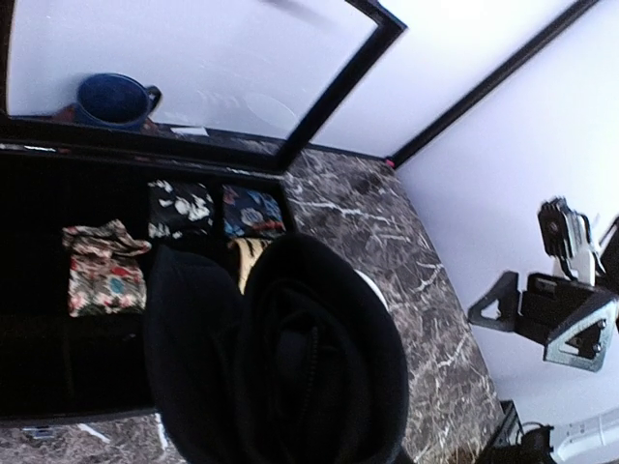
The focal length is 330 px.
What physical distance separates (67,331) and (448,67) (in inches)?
29.75

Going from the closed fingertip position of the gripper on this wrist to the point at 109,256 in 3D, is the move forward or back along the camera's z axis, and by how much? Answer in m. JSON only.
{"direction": "forward", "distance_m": 0.164}

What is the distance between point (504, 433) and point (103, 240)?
0.841 m

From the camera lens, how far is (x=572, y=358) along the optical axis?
0.604 ft

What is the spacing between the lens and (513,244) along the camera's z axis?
680 mm

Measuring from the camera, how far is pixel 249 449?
2.67 inches

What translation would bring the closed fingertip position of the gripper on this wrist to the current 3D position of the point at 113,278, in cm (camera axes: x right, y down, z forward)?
(-15.8, -1.6, 15.2)

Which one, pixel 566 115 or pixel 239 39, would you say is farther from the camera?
pixel 566 115

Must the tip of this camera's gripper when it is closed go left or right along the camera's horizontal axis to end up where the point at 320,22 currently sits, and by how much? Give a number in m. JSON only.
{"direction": "right", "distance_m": 0.025}

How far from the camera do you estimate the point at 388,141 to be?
2.635 feet

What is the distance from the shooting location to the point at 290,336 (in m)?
0.082

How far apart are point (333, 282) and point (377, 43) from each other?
297 millimetres

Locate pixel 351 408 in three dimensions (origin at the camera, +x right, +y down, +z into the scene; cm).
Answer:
(1.1, 3.9, 6.7)

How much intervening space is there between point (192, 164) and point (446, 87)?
1.990 ft

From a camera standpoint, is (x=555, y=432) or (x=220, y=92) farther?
(x=555, y=432)

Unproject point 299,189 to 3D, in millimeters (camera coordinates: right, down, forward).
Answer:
(-3, -74, 559)

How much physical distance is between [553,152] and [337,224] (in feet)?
1.778

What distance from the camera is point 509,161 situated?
2.221 feet

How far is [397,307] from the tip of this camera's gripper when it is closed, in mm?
500

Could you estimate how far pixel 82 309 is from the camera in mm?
220

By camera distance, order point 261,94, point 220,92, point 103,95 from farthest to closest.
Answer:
1. point 261,94
2. point 220,92
3. point 103,95

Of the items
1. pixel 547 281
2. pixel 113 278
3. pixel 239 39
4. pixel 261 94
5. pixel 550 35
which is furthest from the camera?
pixel 550 35

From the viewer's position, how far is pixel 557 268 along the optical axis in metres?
0.259

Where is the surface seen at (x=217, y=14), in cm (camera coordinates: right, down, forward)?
(-10.1, -26.2, 33.1)

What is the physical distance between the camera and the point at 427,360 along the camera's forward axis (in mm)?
536

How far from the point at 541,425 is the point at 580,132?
720 mm

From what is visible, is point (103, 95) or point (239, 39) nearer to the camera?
point (103, 95)
